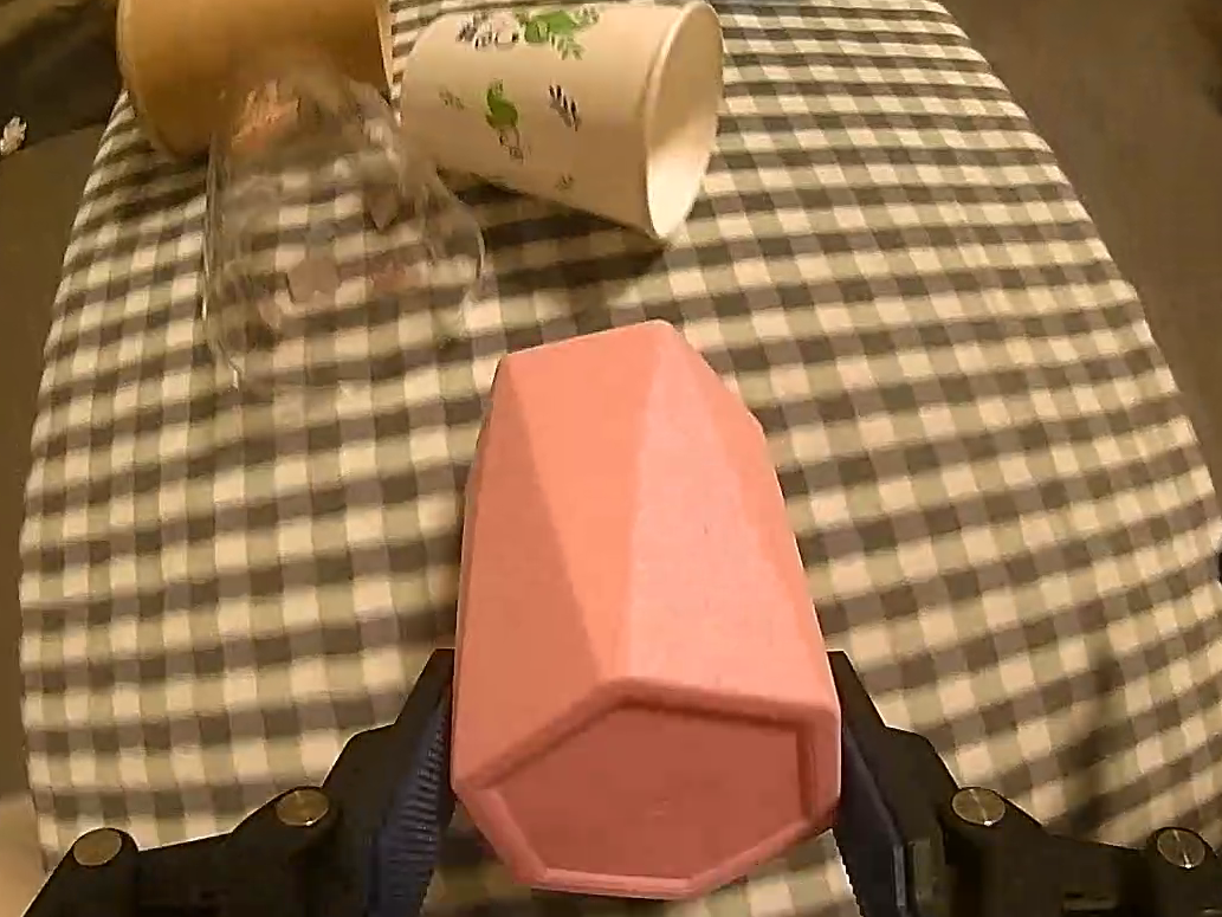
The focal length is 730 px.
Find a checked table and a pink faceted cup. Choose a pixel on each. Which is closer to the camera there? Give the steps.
Checked table: pixel (961, 336), depth ~ 20.7 cm
Pink faceted cup: pixel (635, 608), depth ~ 8.9 cm
Depths: 8.9 < 20.7
Closer to the camera: pink faceted cup
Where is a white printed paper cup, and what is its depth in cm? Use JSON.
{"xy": [570, 111], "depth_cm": 16.5}
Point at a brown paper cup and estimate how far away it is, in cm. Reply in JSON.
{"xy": [251, 28], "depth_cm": 17.0}
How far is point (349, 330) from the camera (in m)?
0.199
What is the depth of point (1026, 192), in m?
0.229
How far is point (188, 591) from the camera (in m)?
0.171
